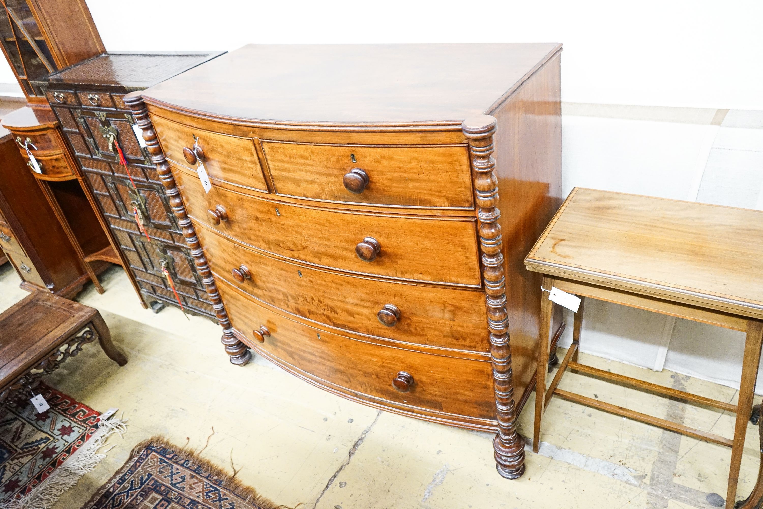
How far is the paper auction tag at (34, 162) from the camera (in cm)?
267.4
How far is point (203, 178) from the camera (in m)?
1.78
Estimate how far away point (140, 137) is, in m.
2.13
